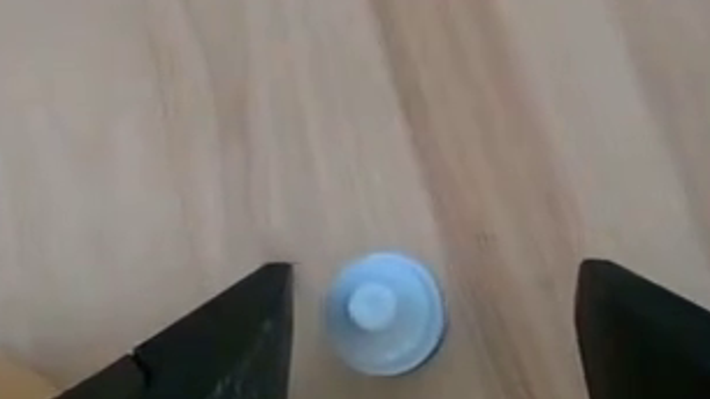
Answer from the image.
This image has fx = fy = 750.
Please compare the small food coloring bottle at (x=386, y=314) and point (x=356, y=223) and say which is nearer to the camera. Use a full sentence.
Of the small food coloring bottle at (x=386, y=314) and point (x=356, y=223), the camera is closer to the small food coloring bottle at (x=386, y=314).

Guess how far point (x=451, y=237) is from the lens. Tell me briefly.
Looking through the camera, point (x=451, y=237) is about 14.5cm away.

How much is the distance from point (x=212, y=5) to the small food coloring bottle at (x=386, y=314)? Use a full sentence.
The estimated distance from the small food coloring bottle at (x=386, y=314) to point (x=212, y=5) is 8.9cm.

Point (x=451, y=205) — depth? Tell me briefly.
The range from the camera to point (x=451, y=205) is 14.6cm.

